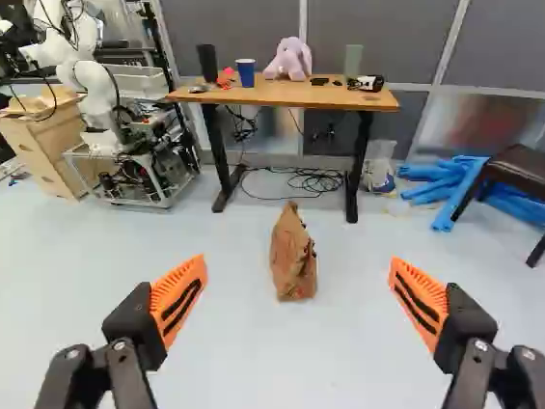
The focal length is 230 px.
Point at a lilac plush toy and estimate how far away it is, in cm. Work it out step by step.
Position in the image: (288, 61)
Edges: (287, 75), (288, 36)
Size in pixels = sqrt((288 - 287)**2 + (75 - 36)**2) = 39 px
True size ~ 22.7 cm
Depth = focal length * true size / size in pixels = 230 * 22.7 / 39 = 133.9 cm
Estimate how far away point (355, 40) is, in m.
1.360
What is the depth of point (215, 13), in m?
1.328
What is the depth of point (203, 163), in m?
2.003
